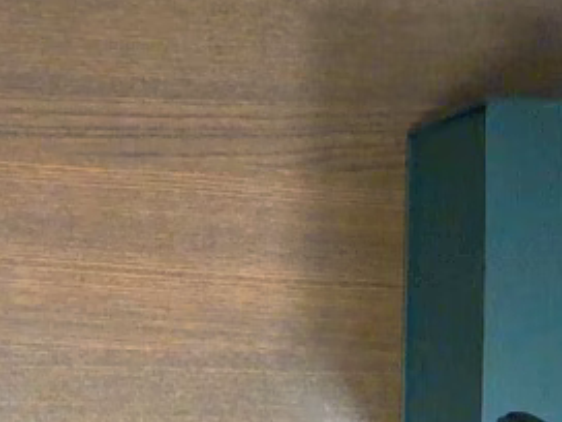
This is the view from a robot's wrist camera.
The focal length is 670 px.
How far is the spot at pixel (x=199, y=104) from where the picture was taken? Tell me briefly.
Measured from the camera, the spot at pixel (x=199, y=104) is 36.3 cm away.
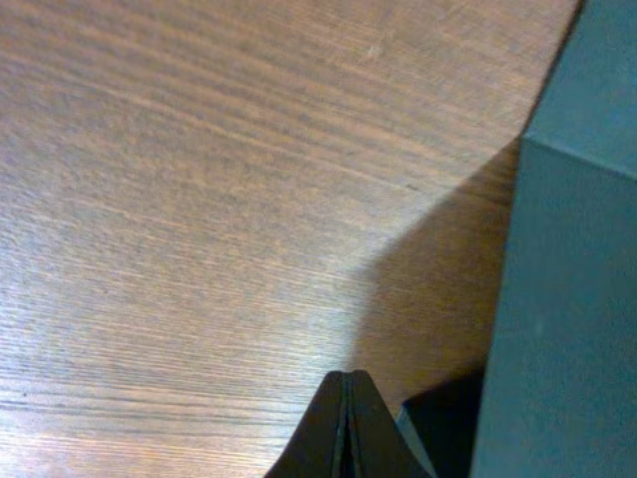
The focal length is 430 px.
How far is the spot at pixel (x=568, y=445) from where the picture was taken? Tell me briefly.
Measured from the camera, the spot at pixel (x=568, y=445) is 19.2 cm away.
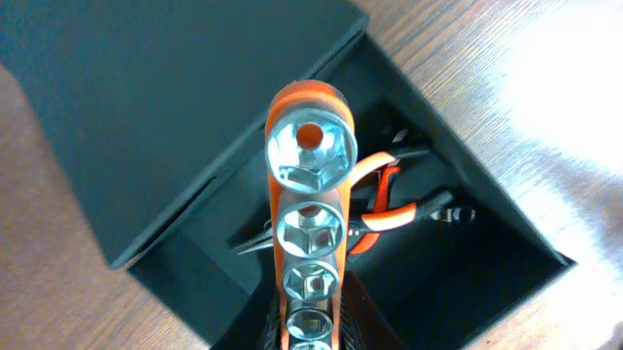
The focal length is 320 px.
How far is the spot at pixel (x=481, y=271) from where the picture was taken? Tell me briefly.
Measured from the camera, the spot at pixel (x=481, y=271) is 22.9 cm away.
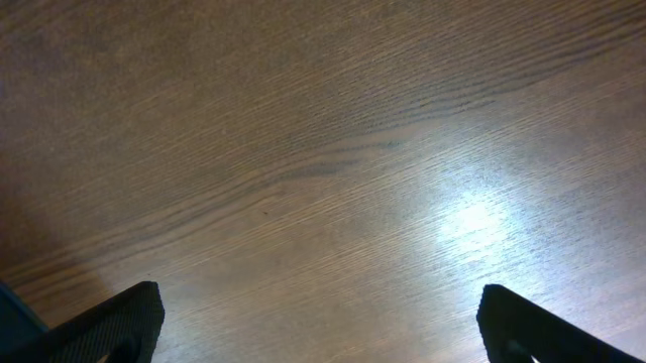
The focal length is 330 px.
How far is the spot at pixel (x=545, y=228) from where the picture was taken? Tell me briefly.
Measured from the camera, the spot at pixel (x=545, y=228) is 28.9 cm away.
